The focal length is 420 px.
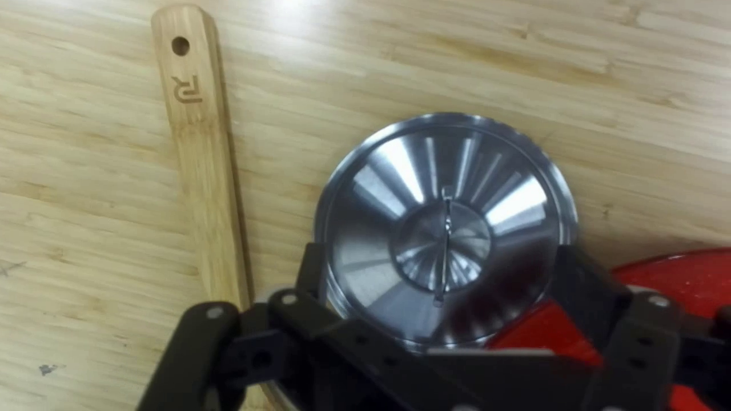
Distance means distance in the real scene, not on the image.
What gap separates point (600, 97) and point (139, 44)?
201 millimetres

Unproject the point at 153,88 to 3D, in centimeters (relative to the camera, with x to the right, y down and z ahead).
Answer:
(-9.6, -5.4, 19.0)

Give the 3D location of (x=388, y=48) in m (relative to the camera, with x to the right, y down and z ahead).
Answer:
(0.009, -0.067, 0.177)

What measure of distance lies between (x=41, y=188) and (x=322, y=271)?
0.17m

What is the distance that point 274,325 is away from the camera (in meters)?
0.11

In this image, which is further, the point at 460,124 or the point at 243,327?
the point at 460,124

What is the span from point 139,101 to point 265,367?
0.14 metres

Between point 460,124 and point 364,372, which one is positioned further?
point 460,124

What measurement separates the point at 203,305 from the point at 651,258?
185 millimetres

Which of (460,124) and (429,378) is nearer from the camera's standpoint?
(429,378)

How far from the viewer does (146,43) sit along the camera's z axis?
185 mm

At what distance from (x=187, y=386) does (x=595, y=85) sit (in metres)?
0.18

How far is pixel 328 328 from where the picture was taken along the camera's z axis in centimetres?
9.6

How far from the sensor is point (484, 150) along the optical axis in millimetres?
178

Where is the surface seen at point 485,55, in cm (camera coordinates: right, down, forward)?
(5.0, -6.3, 17.5)

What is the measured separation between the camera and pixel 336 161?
0.627ft

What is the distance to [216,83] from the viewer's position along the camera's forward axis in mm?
180

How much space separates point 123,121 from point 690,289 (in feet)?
0.85

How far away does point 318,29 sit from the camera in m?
0.18

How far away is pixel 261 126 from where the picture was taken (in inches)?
7.48

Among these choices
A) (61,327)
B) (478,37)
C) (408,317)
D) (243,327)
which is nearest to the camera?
(243,327)

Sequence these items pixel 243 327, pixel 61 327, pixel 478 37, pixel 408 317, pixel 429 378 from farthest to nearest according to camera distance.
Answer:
pixel 61 327 → pixel 408 317 → pixel 478 37 → pixel 243 327 → pixel 429 378

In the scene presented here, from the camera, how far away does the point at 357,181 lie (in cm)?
18.8
